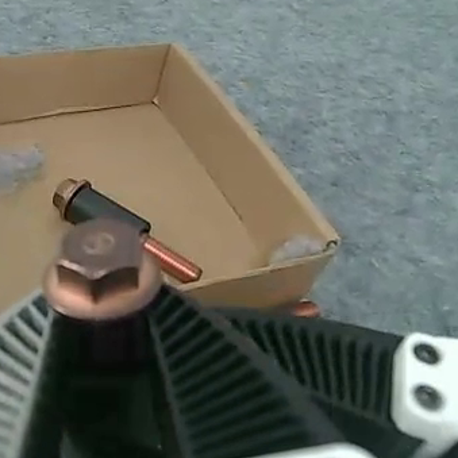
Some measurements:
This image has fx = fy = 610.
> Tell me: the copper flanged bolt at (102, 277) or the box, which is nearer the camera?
The copper flanged bolt.
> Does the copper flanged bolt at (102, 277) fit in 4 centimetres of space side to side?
Yes.
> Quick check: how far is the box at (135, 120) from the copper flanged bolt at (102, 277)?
25 centimetres.
